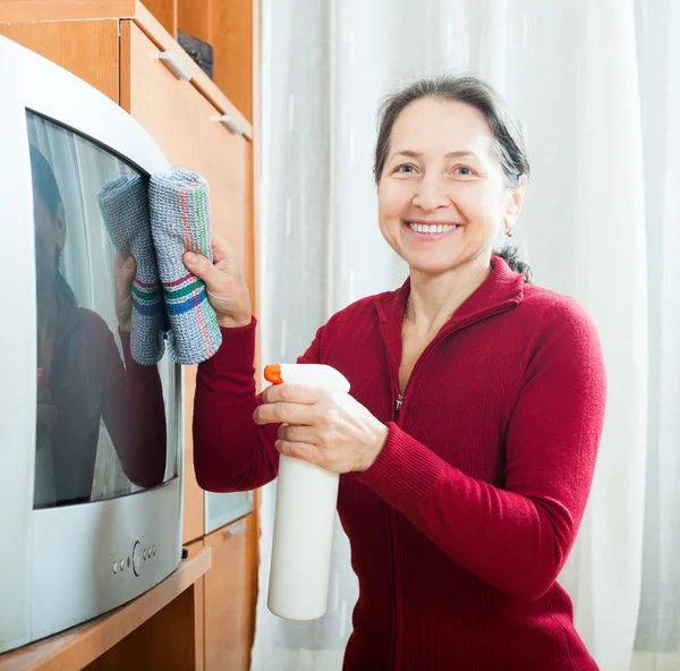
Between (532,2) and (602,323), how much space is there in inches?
34.3

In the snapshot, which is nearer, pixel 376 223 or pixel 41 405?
pixel 41 405

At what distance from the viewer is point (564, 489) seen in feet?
2.77

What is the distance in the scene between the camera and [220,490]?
1.07 m

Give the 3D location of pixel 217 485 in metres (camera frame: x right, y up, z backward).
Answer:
(-0.17, -0.21, -1.06)

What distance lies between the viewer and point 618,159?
191 cm

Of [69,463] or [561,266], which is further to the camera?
[561,266]

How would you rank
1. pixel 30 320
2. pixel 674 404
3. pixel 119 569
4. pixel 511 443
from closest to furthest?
1. pixel 30 320
2. pixel 119 569
3. pixel 511 443
4. pixel 674 404

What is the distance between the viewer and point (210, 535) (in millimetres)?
1594

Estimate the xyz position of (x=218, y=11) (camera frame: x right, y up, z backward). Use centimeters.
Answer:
(-33, 87, -203)

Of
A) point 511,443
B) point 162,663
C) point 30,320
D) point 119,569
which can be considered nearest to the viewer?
point 30,320

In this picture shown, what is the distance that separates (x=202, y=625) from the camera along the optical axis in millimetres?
1478

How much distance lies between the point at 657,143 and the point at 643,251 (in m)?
0.31

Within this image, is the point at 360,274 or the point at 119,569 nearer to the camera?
the point at 119,569

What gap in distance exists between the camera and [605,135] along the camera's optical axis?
6.32ft

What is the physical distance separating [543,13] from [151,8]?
3.32 ft

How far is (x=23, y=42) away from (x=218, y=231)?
637 mm

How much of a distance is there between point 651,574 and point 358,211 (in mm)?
1222

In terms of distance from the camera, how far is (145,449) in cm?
85

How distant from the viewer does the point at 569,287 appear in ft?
6.52

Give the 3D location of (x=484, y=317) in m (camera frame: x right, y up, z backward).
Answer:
(0.19, 0.02, -1.01)

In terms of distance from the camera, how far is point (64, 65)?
1.13 meters

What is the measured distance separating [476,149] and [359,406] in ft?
1.45
